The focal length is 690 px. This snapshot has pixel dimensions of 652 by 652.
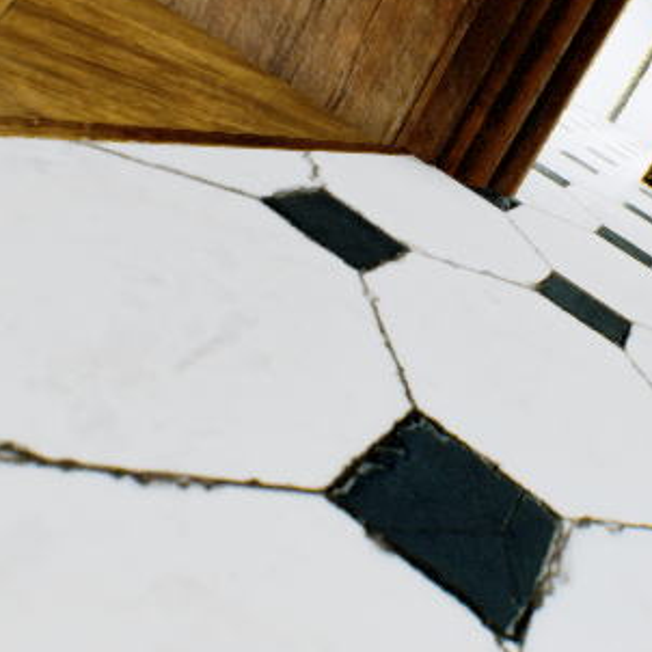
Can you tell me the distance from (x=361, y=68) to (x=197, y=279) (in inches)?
29.6

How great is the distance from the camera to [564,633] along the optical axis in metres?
0.45

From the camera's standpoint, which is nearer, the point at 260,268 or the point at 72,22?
the point at 260,268

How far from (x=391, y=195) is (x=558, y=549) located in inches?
24.3

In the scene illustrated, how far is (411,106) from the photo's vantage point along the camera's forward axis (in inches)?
46.4

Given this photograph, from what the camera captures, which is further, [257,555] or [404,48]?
[404,48]

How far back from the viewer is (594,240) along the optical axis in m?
1.37

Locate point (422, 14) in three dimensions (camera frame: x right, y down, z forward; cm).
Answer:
(16, -54, 112)

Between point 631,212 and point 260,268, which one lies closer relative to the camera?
point 260,268

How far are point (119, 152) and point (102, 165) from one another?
5 cm

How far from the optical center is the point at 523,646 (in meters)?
0.43

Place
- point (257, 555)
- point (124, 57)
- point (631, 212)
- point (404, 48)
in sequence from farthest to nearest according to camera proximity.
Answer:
point (631, 212) → point (404, 48) → point (124, 57) → point (257, 555)

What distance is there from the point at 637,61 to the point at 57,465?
18.7 ft

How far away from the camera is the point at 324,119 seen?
3.90 ft

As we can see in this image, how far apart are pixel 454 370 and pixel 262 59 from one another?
867 millimetres

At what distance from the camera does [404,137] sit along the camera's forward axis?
48.7 inches

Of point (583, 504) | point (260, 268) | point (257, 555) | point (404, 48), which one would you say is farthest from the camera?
point (404, 48)

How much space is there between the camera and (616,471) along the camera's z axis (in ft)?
2.08

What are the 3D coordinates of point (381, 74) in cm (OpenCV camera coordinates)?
(10, -45, 119)

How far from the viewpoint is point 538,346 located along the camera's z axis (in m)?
0.79

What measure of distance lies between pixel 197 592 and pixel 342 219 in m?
0.54

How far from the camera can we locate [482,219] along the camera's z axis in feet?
3.68

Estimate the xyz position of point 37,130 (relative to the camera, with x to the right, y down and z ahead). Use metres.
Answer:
(-0.26, -0.19, 0.69)
